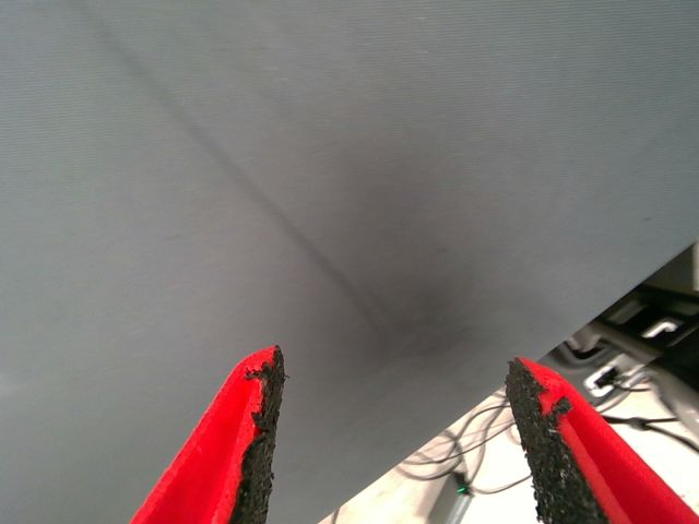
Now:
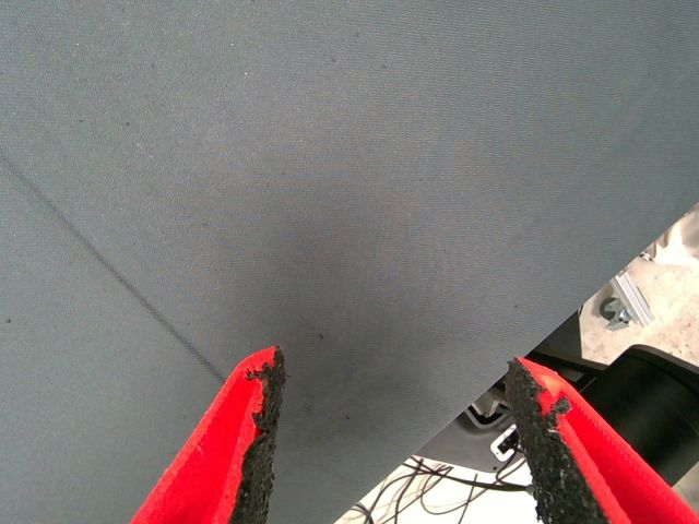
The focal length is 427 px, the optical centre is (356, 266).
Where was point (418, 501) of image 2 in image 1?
[506, 431]
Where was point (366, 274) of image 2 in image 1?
[487, 188]
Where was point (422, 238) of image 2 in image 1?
[545, 149]
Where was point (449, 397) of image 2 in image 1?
[568, 313]
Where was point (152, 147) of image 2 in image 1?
[283, 71]
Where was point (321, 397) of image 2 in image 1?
[441, 309]
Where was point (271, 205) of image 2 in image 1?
[394, 122]
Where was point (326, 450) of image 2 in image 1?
[445, 358]
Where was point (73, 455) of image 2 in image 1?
[230, 353]
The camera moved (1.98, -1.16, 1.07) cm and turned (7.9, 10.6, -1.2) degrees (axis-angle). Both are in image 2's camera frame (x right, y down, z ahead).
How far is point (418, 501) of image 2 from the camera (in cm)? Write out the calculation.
Match in image 1: (506, 431)
Lens distortion: small
Corrected for the turn = (506, 431) rotated by (-7.9, -10.6, 1.2) degrees = (424, 496)
Shift in x = 424 − 418 = 6 px, too small to triangulate
Depth ≈ 118.6 cm
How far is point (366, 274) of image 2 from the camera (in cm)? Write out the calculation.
Match in image 1: (487, 188)
Lens distortion: small
Corrected for the turn = (487, 188) rotated by (-7.9, -10.6, 1.2) degrees = (404, 251)
Shift in x = 404 − 366 = 38 px
Pixels from centre = 404 − 356 = 48 px
Depth = (focal length × move right − pixels from centre × move ahead) ÷ shift = (427 × 1.98 − 48 × 1.07) ÷ 38 = (845.46 − 51.36) ÷ 38 = 794.1 ÷ 38 = 20.9 cm
